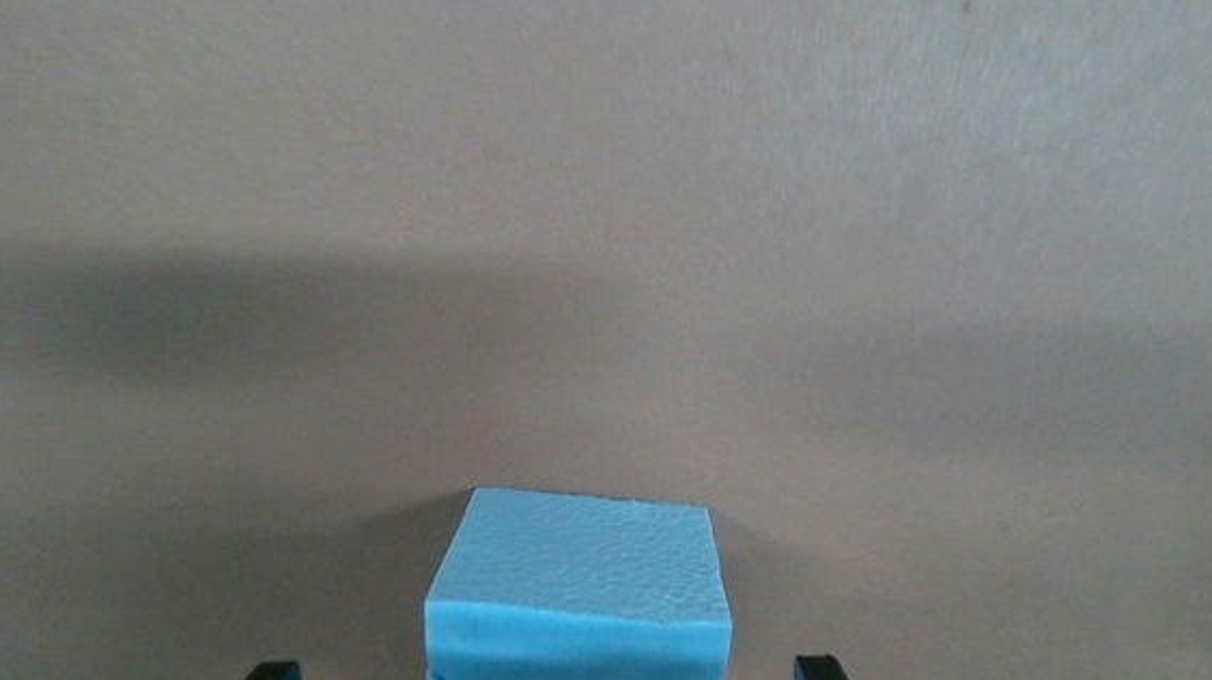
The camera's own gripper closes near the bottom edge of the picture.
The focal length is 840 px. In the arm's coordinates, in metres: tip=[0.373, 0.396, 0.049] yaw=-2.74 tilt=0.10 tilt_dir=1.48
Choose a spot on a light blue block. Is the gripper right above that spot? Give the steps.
Light blue block: at (573, 610)
Going straight down, the gripper lands at: (551, 678)
Offset right in the image ~ 0.006 m
Offset up in the image ~ 0.020 m
Image right, in the arm's axes = (cos(yaw), sin(yaw)) = (cos(-2.74), sin(-2.74)) = (-0.920, -0.391)
Image up, in the arm's axes = (-sin(yaw), cos(yaw)) = (0.391, -0.920)
Move = offset right * image right + offset up * image up = 0.006 * (-0.920, -0.391) + 0.020 * (0.391, -0.920) = (0.002, -0.021) m
Goal = tip + move = (0.373, 0.396) + (0.002, -0.021) = (0.375, 0.375) m
Length of the move = sqrt(0.002**2 + (-0.021)**2) = 0.021 m
Lined up (within 0.02 m)? 0.021 >= 0.02, so no
